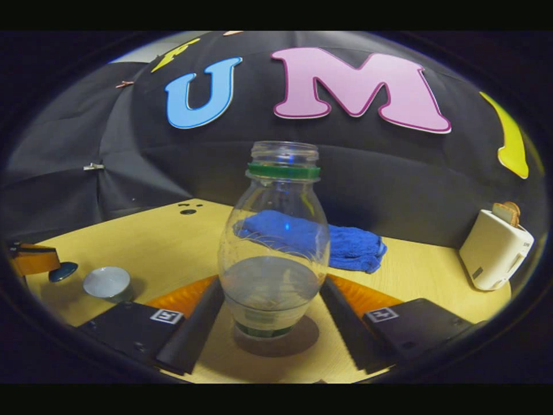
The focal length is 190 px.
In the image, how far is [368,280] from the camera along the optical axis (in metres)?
0.256

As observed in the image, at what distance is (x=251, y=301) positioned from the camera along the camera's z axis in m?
0.094

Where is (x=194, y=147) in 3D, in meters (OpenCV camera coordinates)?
(-0.255, -0.214, 0.505)

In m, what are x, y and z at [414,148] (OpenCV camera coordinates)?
(0.271, -0.132, 0.267)

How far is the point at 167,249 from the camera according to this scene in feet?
1.064

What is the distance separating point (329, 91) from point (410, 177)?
257 millimetres

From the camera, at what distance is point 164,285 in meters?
0.220

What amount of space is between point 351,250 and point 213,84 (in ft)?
1.840

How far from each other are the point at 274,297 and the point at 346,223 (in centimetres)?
37.9

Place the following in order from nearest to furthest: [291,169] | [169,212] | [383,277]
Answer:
[291,169] → [383,277] → [169,212]

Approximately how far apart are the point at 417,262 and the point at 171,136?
0.796m

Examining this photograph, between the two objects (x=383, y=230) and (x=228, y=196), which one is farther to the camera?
(x=228, y=196)

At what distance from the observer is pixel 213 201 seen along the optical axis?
639 millimetres

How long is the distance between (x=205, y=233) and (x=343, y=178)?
34.7 cm

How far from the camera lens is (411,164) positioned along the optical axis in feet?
0.936

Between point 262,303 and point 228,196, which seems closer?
point 262,303

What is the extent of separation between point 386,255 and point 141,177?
86.6 centimetres

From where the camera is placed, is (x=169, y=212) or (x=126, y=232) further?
(x=169, y=212)

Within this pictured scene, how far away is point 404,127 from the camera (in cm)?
25.7

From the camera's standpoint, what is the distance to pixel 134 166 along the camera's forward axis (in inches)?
22.54

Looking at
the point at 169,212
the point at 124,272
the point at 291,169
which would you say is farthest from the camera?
the point at 169,212

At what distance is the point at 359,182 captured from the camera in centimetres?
36.0

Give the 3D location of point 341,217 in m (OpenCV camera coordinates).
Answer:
(0.158, 0.026, 0.426)
